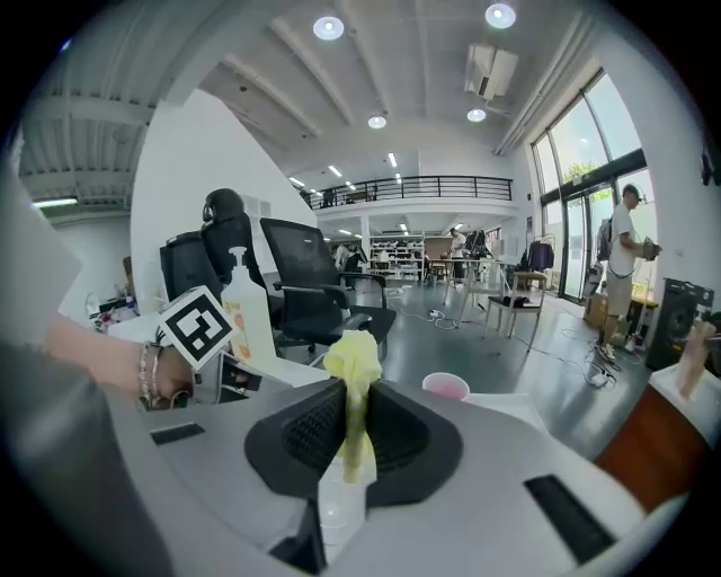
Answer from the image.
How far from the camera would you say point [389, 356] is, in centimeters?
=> 136.3 cm.
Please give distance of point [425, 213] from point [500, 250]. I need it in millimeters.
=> 2972 mm.
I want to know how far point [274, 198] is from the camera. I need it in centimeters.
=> 290.8 cm.
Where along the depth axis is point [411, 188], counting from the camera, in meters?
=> 5.117 m.
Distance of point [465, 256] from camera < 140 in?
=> Yes.
